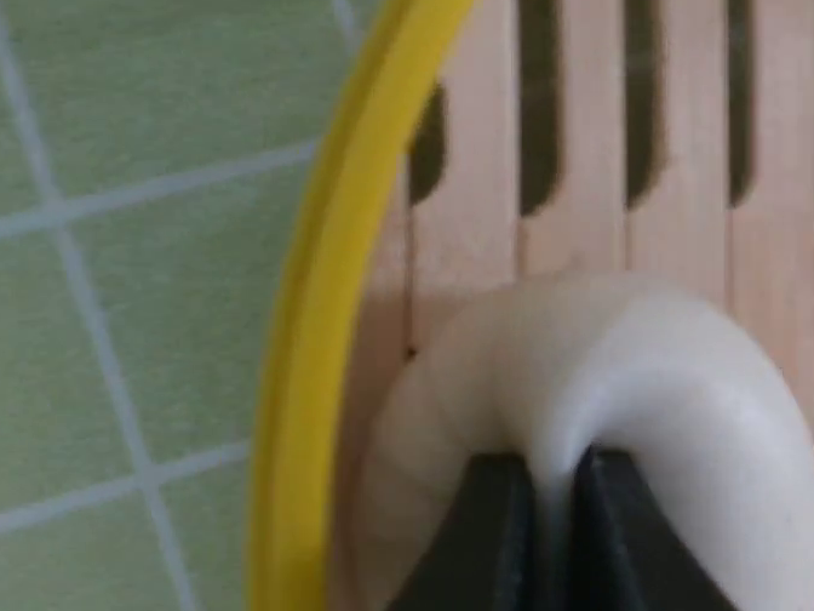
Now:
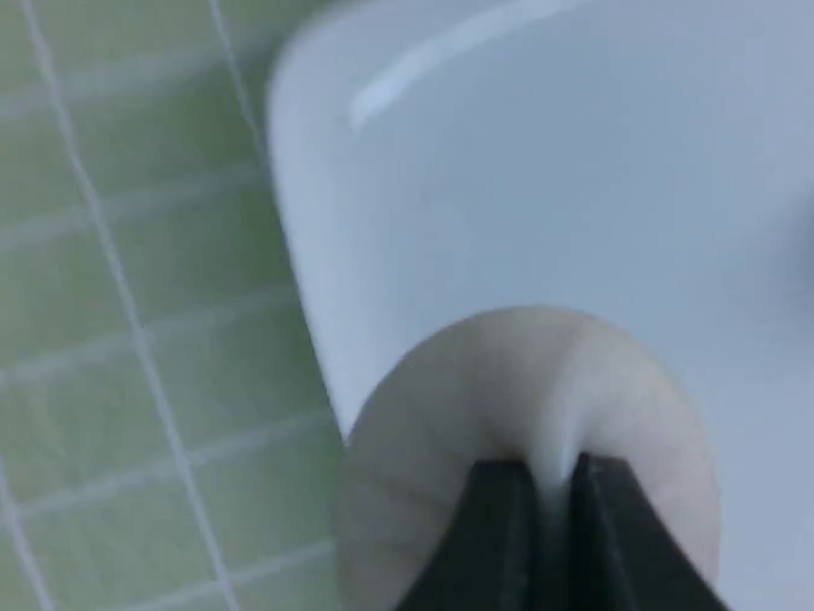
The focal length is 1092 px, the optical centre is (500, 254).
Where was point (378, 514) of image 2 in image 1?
moved
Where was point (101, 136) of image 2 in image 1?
out of view
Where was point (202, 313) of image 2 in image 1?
out of view
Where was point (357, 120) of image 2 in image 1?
out of view
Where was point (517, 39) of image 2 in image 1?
out of view
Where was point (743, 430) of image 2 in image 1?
out of view
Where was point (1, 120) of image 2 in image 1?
out of view
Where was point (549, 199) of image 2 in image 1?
out of view
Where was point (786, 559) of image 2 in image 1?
out of view
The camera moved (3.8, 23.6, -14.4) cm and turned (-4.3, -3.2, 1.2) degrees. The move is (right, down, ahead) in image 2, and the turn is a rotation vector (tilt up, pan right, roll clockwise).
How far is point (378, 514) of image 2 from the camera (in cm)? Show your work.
Match in image 1: it moved, so can't triangulate
Estimated depth: about 12.7 cm
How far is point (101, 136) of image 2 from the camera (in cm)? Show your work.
Match in image 1: out of view, so can't triangulate
Estimated depth: about 31.2 cm
